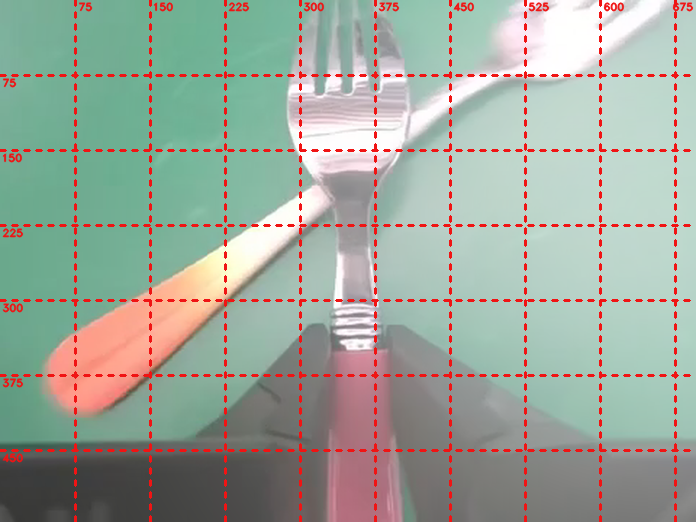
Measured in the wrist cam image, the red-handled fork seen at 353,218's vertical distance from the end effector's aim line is 2.9 cm up.
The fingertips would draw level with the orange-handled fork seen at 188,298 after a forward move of 1.0 cm.
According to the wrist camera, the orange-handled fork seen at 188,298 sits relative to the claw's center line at 0.8 cm up.
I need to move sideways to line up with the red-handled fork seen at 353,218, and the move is 0.2 cm left.
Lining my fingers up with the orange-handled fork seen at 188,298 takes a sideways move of 4.2 cm left.
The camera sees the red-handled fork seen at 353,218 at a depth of 10.6 cm.
